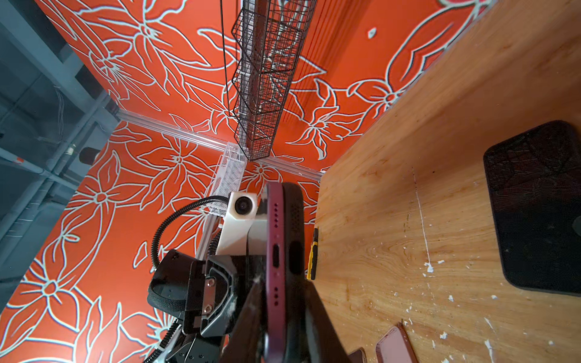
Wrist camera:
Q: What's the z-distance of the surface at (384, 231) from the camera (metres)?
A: Somewhere near 0.425 m.
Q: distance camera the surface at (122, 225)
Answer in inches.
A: Approximately 30.1 in.
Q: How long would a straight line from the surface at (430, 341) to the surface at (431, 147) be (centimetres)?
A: Close to 27.7 cm.
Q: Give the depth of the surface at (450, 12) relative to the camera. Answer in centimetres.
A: Depth: 36.3 cm.
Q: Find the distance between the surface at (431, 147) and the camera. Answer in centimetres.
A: Depth: 36.0 cm.
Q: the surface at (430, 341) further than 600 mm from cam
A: No
